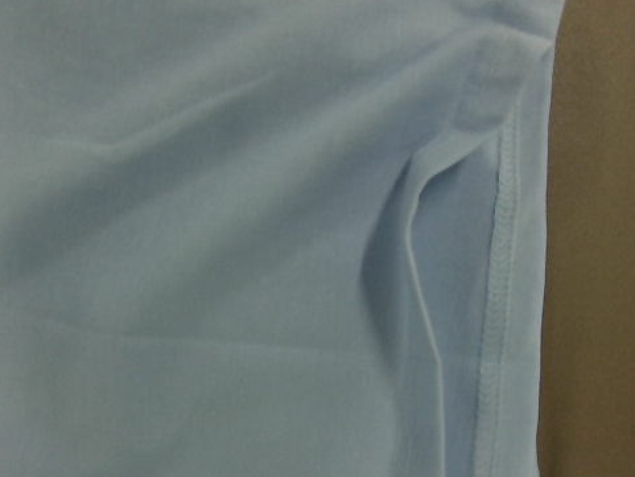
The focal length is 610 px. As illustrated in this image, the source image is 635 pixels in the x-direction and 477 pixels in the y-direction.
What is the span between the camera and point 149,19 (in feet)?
0.69

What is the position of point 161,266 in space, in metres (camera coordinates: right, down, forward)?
(-0.051, 0.009, 0.200)

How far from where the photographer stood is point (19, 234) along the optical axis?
0.20 metres

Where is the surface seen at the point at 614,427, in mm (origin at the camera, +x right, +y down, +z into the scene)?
(99, 63, 202)

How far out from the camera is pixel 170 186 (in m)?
0.20

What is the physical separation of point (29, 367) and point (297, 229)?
0.313 ft

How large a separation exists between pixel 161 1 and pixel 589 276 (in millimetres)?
175

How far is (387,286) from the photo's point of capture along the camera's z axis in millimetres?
202

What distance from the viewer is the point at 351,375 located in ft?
0.65

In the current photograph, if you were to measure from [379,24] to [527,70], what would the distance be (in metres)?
0.05

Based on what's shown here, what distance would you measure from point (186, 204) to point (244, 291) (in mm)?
35

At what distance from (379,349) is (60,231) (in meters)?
0.11

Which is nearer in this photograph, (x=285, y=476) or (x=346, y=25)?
(x=285, y=476)

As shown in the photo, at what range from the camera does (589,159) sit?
8.34 inches

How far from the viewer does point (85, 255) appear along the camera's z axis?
0.652ft

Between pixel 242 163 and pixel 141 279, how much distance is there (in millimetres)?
50

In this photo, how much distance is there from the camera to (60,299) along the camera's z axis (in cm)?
19.7

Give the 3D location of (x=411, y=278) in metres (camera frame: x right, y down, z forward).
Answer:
(0.031, 0.013, 0.203)

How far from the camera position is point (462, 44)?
213 mm
